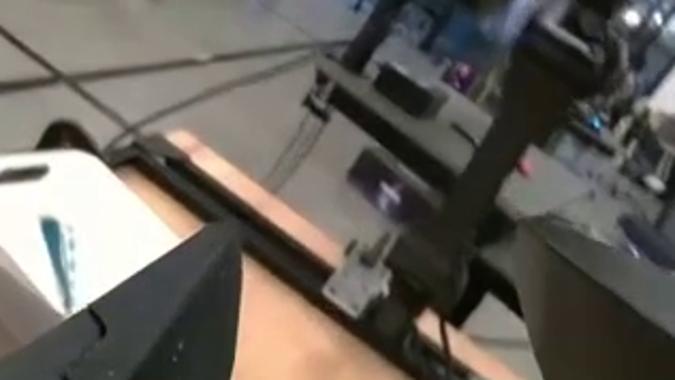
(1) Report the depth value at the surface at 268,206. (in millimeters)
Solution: 938
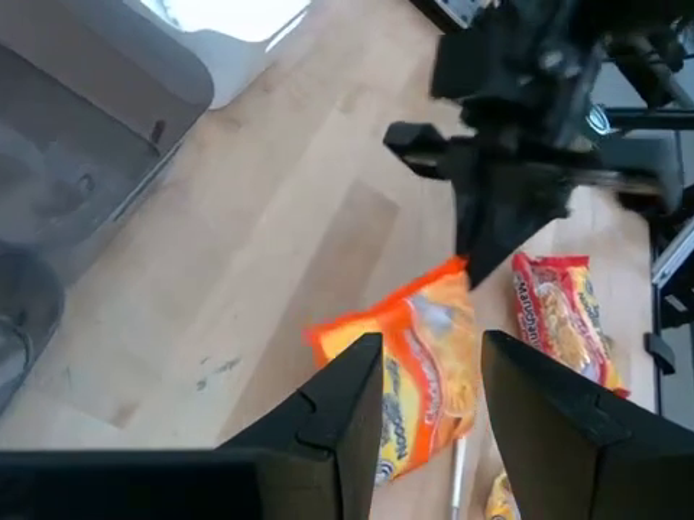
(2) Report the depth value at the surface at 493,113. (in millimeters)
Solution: 264
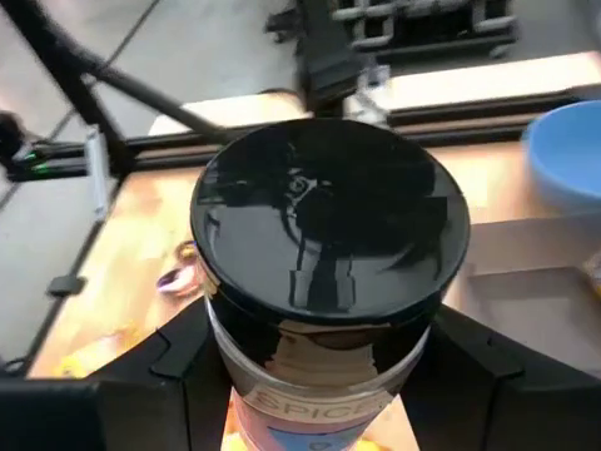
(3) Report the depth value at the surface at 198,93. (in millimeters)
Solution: 2337
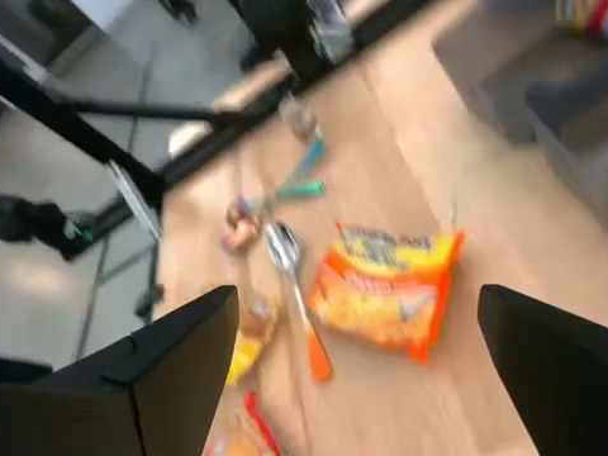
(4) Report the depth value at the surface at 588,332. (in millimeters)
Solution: 73
